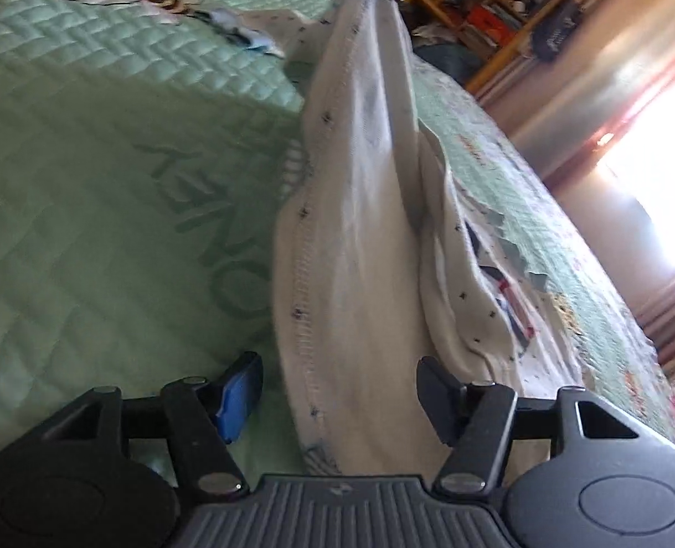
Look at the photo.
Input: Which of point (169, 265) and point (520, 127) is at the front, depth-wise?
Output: point (169, 265)
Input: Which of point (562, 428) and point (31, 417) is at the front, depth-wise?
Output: point (562, 428)
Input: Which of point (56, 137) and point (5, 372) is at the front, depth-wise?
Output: point (5, 372)
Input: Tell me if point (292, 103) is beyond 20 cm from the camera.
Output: yes
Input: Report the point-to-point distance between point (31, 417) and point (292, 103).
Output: ~30.9 cm
